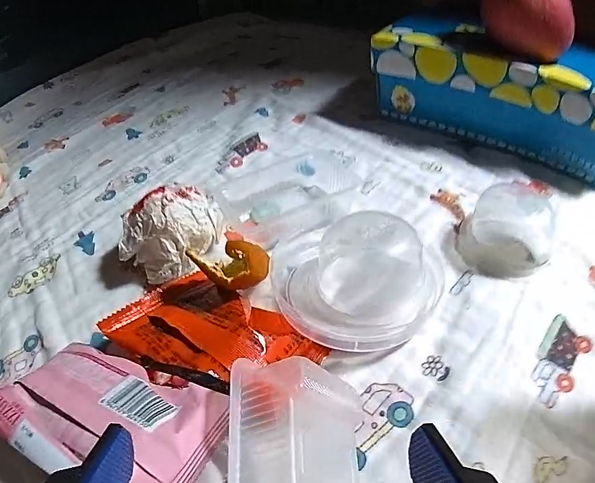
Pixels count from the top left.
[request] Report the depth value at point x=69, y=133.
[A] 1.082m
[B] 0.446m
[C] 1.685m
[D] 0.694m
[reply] B
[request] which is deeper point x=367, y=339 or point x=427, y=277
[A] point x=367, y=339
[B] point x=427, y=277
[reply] B
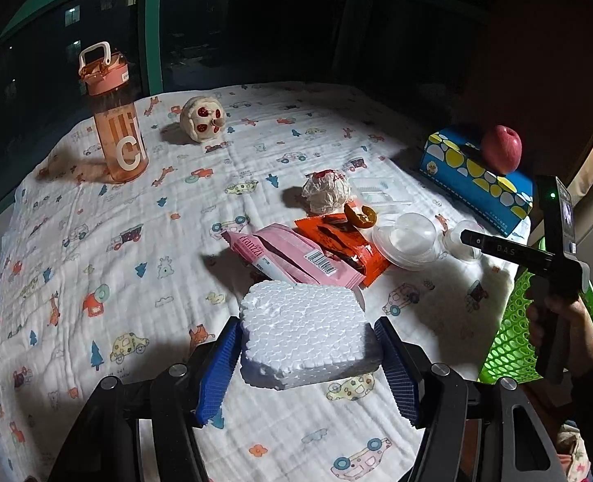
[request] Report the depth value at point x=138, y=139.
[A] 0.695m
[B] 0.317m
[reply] B
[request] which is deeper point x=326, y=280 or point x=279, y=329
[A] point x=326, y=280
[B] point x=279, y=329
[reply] A
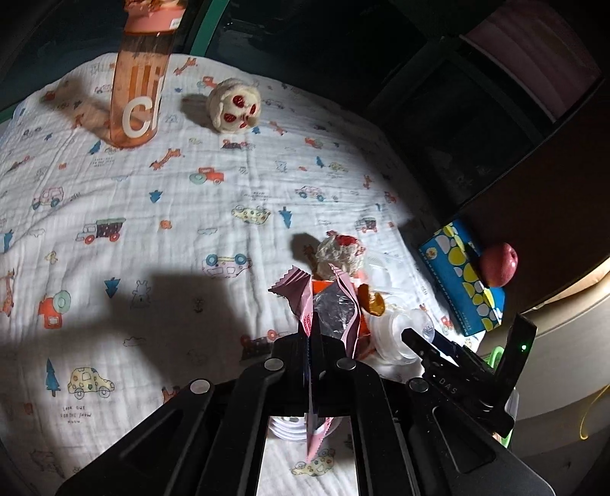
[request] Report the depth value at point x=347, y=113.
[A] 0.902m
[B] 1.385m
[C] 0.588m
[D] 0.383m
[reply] C
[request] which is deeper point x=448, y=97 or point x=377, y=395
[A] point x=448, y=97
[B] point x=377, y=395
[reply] A
